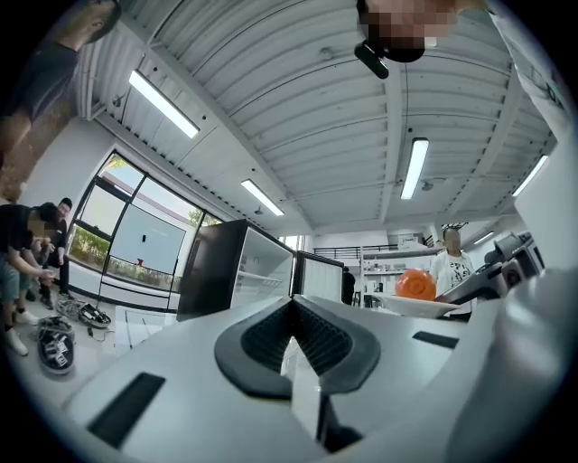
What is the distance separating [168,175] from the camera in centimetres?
219.1

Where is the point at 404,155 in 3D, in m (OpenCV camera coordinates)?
(1.754, -1.160, 1.575)

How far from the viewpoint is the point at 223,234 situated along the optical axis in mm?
494

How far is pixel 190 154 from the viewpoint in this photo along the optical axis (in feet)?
6.374

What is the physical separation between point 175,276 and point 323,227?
4092 millimetres

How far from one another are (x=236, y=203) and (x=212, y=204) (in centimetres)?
60.7

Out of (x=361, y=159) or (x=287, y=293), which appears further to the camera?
(x=361, y=159)

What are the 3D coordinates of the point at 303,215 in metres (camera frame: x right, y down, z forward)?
(0.366, -0.412, 3.557)

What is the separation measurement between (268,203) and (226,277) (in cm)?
232.8

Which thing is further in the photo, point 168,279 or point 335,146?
point 168,279

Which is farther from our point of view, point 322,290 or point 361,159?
point 361,159

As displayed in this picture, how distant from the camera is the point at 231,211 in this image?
362.1cm

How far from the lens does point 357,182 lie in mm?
2291

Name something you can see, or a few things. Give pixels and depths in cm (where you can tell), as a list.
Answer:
- carrot (415,283)
- fridge (237,272): 41.3 cm

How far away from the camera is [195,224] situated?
10.198 ft

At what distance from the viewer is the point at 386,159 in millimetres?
1692

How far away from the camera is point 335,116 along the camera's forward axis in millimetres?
1316

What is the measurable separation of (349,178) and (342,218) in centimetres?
149.4
